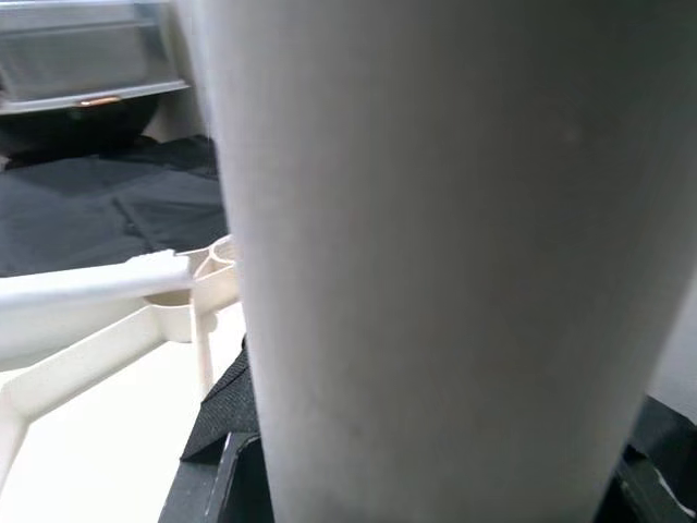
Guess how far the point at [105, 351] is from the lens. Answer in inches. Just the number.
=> 11.3
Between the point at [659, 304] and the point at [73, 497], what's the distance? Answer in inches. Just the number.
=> 10.0
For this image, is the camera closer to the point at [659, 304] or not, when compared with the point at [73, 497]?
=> yes
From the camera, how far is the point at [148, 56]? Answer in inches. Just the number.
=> 33.1
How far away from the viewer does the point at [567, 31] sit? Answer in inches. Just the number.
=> 1.3
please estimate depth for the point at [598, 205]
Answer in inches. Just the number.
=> 1.5
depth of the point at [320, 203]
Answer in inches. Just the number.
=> 1.7
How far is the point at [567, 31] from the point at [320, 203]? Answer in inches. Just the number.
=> 1.0
